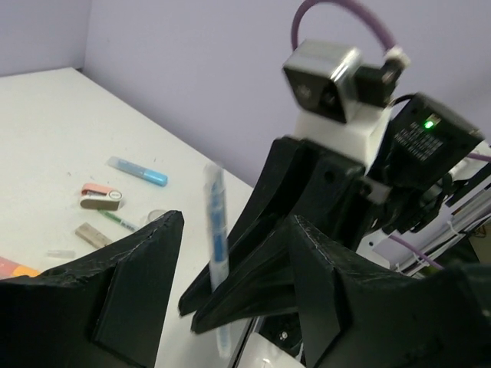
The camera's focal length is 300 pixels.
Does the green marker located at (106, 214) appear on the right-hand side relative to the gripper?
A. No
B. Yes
A.
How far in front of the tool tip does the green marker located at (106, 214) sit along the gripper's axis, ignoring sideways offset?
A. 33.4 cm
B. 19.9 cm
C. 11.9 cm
B.
